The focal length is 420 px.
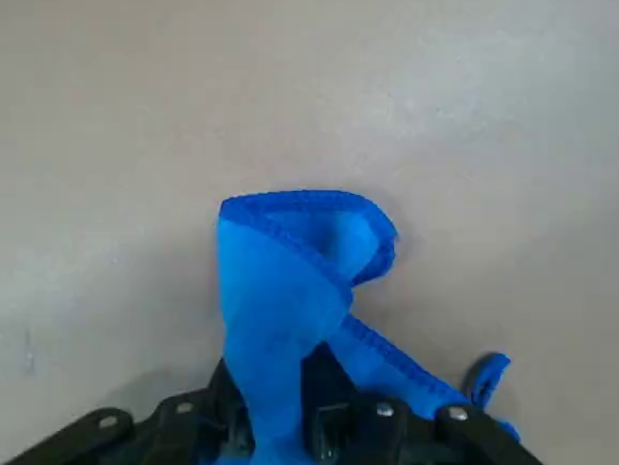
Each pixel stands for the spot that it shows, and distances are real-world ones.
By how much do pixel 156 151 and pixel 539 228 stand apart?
154 mm

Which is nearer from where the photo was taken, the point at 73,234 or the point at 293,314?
the point at 293,314

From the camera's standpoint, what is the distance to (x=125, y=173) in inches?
6.58

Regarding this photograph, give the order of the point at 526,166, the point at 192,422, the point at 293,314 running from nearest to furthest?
the point at 192,422 < the point at 293,314 < the point at 526,166

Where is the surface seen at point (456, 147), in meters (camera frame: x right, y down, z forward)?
(0.057, -0.033, 0.160)

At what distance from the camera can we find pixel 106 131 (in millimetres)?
167

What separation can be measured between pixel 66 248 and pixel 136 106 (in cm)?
6.5

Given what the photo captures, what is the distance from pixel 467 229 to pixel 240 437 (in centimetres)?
11.1

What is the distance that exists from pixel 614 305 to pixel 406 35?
13.3cm

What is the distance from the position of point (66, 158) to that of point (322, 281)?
119 mm

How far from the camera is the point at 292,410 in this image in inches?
4.55

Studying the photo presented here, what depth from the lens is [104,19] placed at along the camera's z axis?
164mm

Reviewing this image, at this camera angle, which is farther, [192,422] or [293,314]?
[293,314]

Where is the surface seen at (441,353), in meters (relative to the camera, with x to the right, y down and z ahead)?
(0.053, 0.048, 0.165)

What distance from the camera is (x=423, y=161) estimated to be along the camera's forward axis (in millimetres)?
161

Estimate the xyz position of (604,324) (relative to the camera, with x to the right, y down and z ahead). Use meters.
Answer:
(0.116, 0.036, 0.161)

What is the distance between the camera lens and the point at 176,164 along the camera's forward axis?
166mm

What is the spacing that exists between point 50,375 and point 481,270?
183 mm

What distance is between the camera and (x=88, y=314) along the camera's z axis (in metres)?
0.172

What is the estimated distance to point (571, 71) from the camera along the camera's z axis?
0.156 metres

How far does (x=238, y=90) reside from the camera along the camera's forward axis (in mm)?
163

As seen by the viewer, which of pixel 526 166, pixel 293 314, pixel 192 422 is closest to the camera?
pixel 192 422
